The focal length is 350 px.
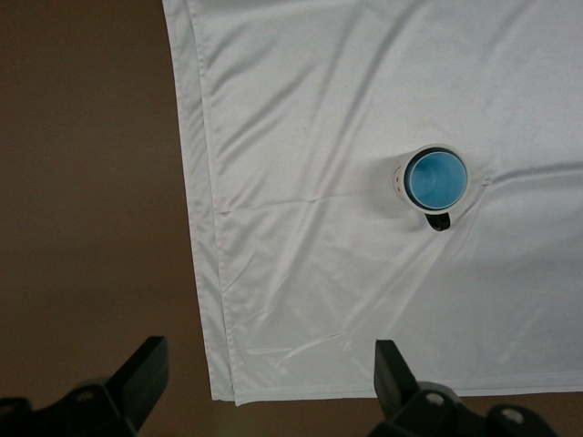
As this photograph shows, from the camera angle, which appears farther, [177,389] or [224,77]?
[177,389]

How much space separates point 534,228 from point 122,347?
72.6 centimetres

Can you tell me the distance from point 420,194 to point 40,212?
633mm

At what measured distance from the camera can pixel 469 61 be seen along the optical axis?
53.4 centimetres

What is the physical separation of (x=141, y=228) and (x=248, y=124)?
25.0 centimetres

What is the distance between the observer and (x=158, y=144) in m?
0.573

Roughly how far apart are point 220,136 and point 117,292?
0.325 m

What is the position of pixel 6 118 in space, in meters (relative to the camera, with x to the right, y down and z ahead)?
(-0.474, -0.171, 0.578)

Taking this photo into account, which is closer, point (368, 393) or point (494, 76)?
point (494, 76)

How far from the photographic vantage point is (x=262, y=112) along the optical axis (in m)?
0.558

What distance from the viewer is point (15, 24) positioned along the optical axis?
55.7 centimetres

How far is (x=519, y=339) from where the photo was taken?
0.587m

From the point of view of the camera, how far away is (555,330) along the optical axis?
1.910 feet

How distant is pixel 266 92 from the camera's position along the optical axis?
1.816 ft

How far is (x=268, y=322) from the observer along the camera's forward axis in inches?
23.75

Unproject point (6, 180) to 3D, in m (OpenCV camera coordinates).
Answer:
(-0.486, -0.071, 0.592)

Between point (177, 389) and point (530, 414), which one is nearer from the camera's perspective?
point (530, 414)

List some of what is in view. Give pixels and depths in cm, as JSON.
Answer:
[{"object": "mug", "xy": [400, 177], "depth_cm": 48.3}, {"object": "cloth", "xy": [319, 137], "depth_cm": 55.9}, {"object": "cup", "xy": [435, 177], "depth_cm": 54.5}]
